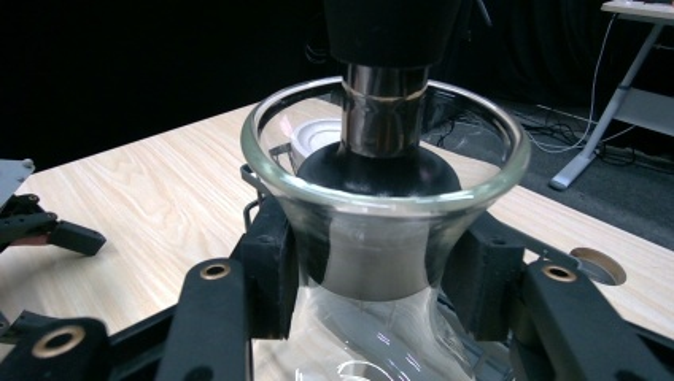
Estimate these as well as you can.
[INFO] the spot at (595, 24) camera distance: 160.4 centimeters.
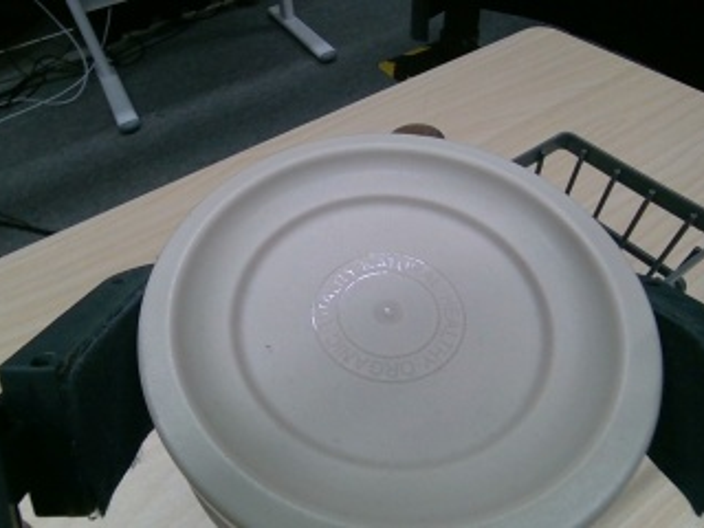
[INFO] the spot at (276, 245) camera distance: 8.4 centimeters.
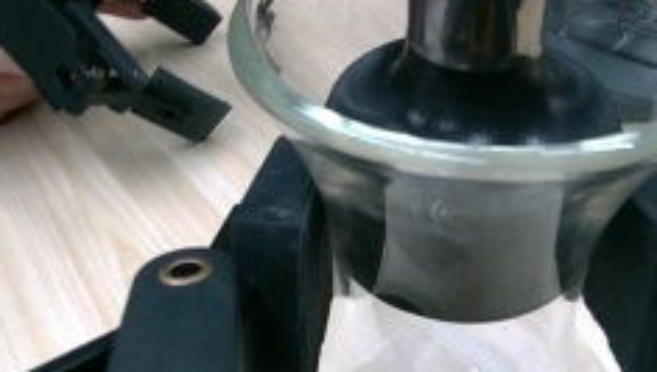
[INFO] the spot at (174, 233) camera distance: 26.2 centimeters.
